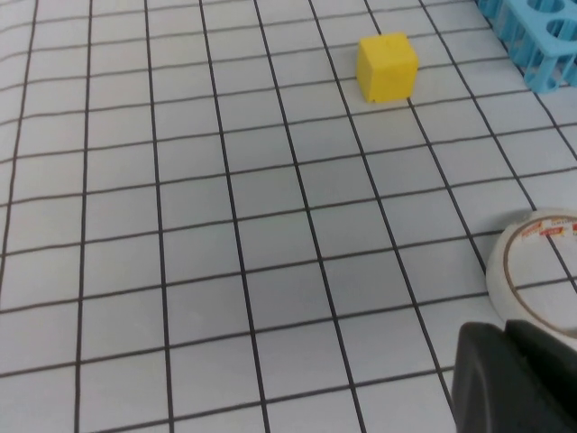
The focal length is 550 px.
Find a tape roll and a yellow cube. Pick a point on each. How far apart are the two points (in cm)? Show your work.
Tape roll: at (542, 227), depth: about 35.6 cm
Yellow cube: at (388, 60), depth: about 42.3 cm
Difference in the image plane: about 15.5 cm
Depth difference = 42.3 - 35.6 = 6.7 cm
Distance = sqrt(difference in the image plane^2 + depth difference^2) = sqrt(15.5^2 + 6.7^2) = 16.9 cm
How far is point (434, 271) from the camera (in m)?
0.356
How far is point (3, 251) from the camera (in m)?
0.362
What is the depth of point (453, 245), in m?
0.368
